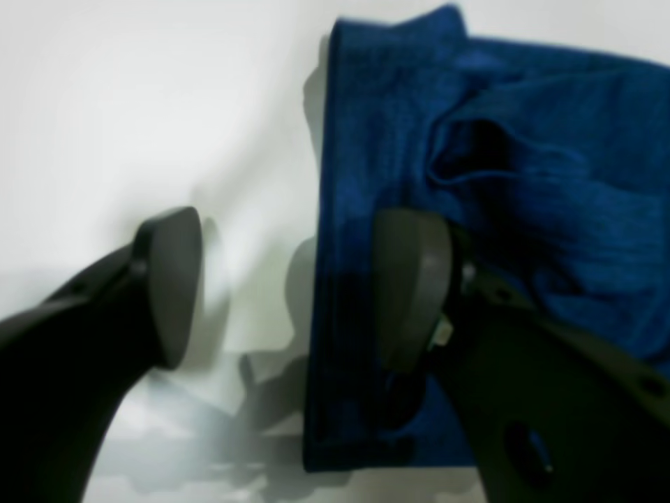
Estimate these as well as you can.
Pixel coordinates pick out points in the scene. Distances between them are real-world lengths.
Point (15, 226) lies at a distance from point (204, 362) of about 74 mm.
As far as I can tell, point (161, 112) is 113 mm from the camera.
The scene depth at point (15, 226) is 108 mm.
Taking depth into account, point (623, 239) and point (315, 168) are 104 mm apart.
